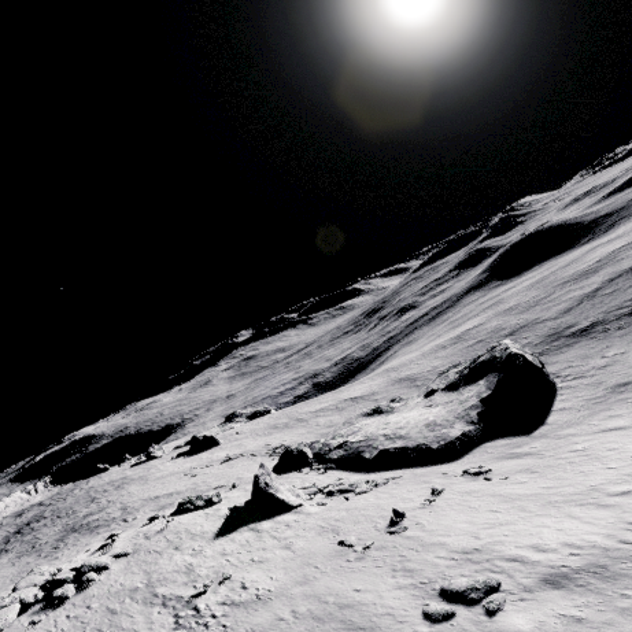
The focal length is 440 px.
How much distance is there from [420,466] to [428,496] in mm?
8244

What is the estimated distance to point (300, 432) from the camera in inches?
2461

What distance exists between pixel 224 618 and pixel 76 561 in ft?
50.5

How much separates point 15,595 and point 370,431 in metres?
30.0

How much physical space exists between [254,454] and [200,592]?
119 ft

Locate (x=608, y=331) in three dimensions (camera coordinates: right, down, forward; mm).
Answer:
(33878, 1839, 51801)

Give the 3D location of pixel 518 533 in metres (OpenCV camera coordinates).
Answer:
(8.46, 9.14, 18.76)

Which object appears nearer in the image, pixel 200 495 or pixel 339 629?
pixel 339 629

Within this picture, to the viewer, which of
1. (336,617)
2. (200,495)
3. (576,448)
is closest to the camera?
(336,617)

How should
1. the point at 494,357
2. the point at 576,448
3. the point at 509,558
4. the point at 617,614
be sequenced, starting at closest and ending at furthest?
the point at 617,614, the point at 509,558, the point at 576,448, the point at 494,357

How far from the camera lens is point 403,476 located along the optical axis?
106ft

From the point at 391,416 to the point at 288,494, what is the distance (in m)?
24.1

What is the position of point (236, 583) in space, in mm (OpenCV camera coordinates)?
(-3611, 12089, 20013)

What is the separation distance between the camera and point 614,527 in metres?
17.6

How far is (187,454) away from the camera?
7202cm

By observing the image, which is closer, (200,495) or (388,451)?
(200,495)

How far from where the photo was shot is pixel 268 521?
86.9ft

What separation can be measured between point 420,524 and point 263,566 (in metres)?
7.85

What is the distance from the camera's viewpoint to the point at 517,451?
1212 inches

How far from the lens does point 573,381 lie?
43790 millimetres

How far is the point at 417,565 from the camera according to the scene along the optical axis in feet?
59.7

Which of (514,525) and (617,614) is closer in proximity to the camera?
(617,614)

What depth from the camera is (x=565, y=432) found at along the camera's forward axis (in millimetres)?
31281
